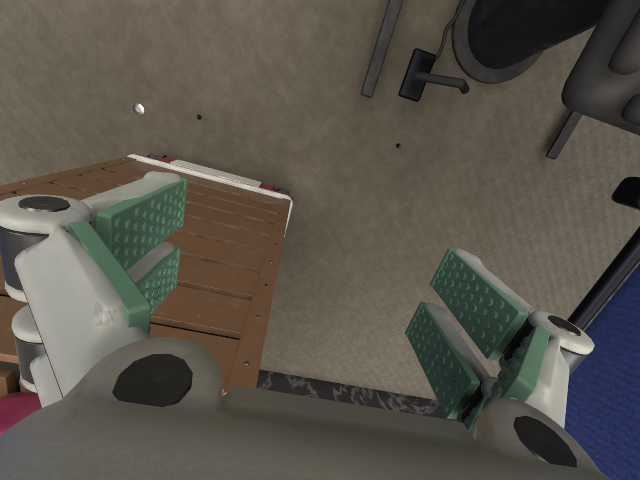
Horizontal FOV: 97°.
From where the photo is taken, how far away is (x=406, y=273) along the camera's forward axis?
1.229m

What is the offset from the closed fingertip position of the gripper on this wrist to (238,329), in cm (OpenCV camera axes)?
(-9.7, 9.9, 22.3)

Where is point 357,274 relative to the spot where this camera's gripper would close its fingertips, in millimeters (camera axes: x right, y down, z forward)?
(165, 136, 1093)

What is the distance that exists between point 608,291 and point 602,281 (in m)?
0.012

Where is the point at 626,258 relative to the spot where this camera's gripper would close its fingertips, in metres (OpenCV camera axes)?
(0.344, 0.009, 0.187)

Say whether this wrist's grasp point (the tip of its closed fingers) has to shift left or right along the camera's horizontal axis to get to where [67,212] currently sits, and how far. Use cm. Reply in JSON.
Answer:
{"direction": "left", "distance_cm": 5.2}

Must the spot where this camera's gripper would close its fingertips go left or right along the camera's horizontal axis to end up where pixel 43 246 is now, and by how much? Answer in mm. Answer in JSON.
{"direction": "left", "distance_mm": 52}

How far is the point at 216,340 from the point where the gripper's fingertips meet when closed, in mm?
251

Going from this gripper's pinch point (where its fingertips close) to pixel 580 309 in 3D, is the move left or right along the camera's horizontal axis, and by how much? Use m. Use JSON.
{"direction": "right", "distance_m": 0.322}

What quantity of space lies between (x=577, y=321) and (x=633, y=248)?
4.01 inches

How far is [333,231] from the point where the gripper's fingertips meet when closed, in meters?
1.011

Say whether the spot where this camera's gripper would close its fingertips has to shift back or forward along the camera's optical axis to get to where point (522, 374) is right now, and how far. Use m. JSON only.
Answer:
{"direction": "back", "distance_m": 0.070}

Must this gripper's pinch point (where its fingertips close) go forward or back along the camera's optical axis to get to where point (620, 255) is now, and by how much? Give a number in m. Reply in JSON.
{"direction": "forward", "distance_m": 0.193}

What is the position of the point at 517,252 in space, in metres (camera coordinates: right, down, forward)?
(0.839, 0.053, 1.210)

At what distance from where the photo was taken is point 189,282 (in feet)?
1.332

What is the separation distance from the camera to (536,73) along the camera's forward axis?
37.00 inches

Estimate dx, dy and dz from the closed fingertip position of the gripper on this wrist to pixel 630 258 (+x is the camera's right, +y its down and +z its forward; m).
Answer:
(0.346, 0.009, 0.185)

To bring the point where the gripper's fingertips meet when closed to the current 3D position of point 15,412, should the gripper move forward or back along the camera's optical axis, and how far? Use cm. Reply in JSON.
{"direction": "forward", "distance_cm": 11.0}

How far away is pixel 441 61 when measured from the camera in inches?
36.02
